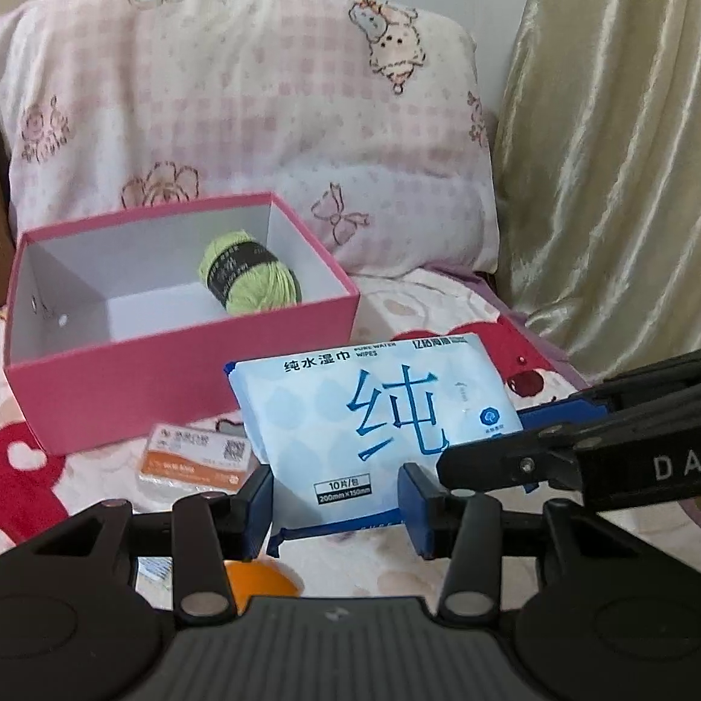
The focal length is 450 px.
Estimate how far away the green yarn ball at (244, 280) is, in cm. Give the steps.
True size ≈ 7.3 cm
Endpoints: (219, 301), (275, 256)
Size in pixels = sqrt((275 - 219)^2 + (301 - 256)^2) = 72 px
Distance from the camera = focal length * true size / size in pixels = 450 * 7.3 / 72 = 45.6 cm
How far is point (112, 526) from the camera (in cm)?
8.0
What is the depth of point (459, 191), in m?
0.56
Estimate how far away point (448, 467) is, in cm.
13.9
